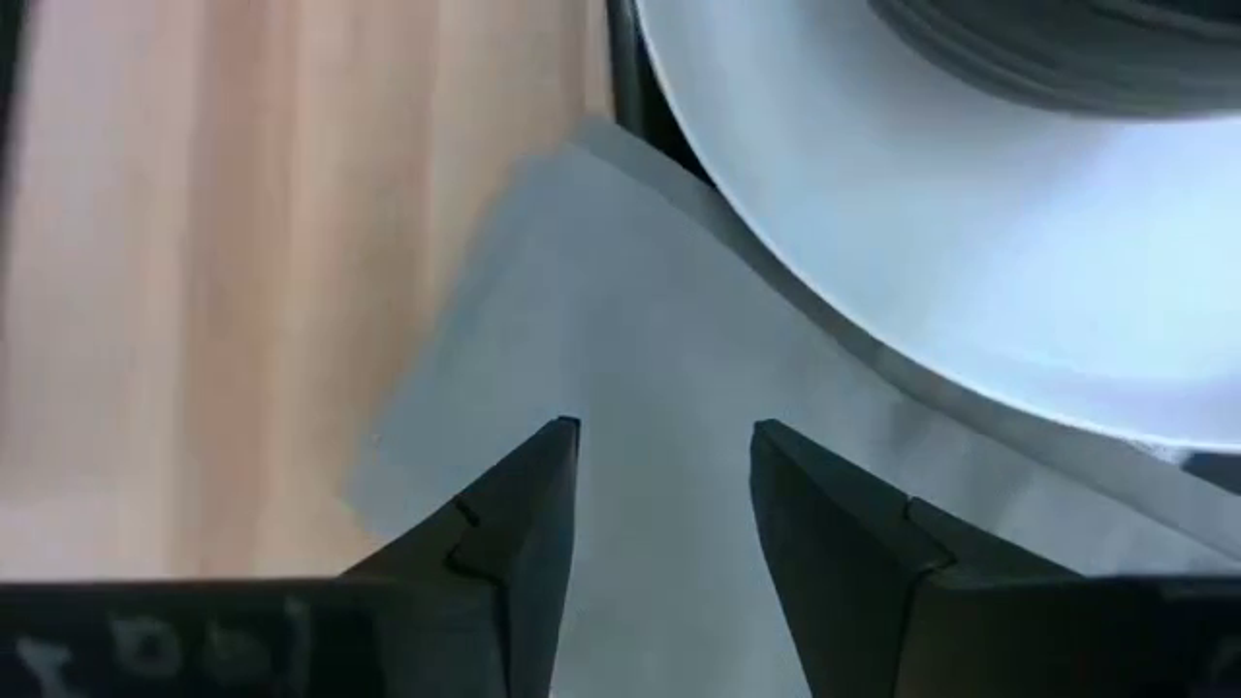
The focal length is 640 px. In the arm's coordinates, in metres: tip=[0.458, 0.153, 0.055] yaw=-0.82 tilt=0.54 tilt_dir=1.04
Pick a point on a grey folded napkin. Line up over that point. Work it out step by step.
Grey folded napkin: pixel (640, 309)
Where the gripper would land: (692, 453)
Error right in the image ≈ -0.013 m
Error up in the image ≈ 0.038 m
Image right, in the arm's axes = (cos(yaw), sin(yaw)) = (cos(-0.82), sin(-0.82)) = (0.682, -0.731)
Image up, in the arm's axes = (-sin(yaw), cos(yaw)) = (0.731, 0.682)
Move = error right × image right + error up × image up = -0.013 × (0.682, -0.731) + 0.038 × (0.731, 0.682) = (0.019, 0.035) m
New position = tip + move = (0.458, 0.153) + (0.019, 0.035) = (0.477, 0.188) m
Length of the move = √(0.019² + 0.035²) = 0.040 m
Lined up before moving (within 0.02 m)? 0.040 ≥ 0.02, so no
